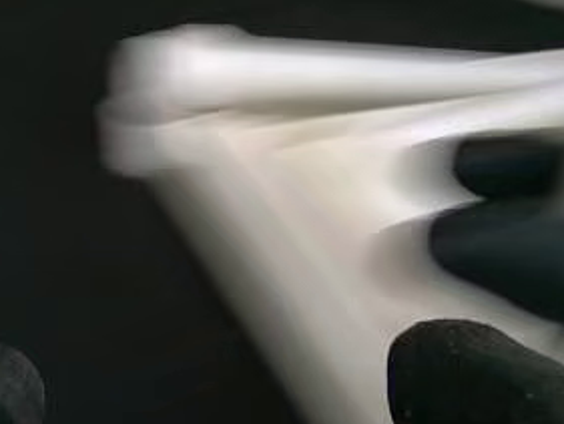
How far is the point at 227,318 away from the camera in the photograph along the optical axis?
1.388 ft

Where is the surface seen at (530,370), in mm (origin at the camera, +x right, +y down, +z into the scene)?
(24, 16, 83)

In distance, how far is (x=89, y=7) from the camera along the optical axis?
0.83 metres

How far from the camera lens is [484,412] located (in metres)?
0.08

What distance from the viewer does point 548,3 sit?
870 mm

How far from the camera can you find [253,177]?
0.47m

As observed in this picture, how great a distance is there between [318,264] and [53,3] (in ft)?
1.81

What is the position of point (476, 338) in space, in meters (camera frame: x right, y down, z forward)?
(0.021, 0.014, 0.094)

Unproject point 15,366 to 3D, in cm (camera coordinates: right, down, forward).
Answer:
(-3.1, 1.8, 9.3)

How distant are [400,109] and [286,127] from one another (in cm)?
7.6

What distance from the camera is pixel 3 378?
0.09 metres

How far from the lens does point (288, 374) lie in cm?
38.9

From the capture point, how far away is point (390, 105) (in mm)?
537

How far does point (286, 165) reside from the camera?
1.588ft

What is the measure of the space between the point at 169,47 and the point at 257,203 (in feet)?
0.37
